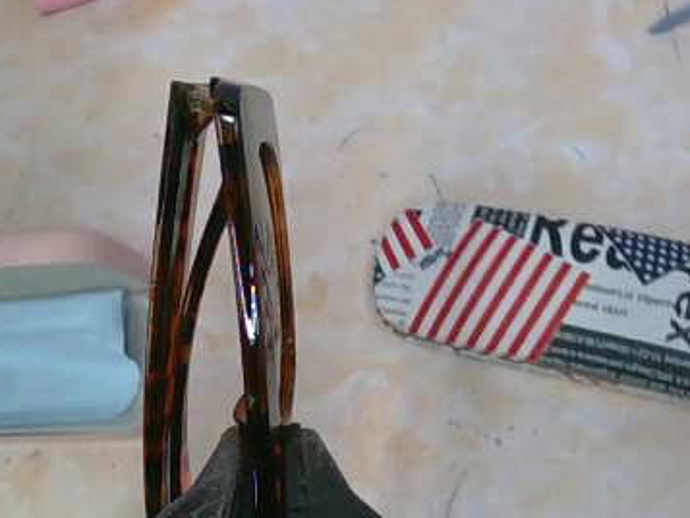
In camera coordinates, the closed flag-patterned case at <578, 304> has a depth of 30.1cm.
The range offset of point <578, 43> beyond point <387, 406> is 5.9cm.
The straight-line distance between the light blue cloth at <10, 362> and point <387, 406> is 18.5cm.
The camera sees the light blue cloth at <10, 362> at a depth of 35.8cm.
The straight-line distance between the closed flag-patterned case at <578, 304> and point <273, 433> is 20.1cm.
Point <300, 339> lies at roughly 35.0cm from the camera.
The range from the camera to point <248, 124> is 12.1cm.
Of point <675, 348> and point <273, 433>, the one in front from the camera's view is point <273, 433>.
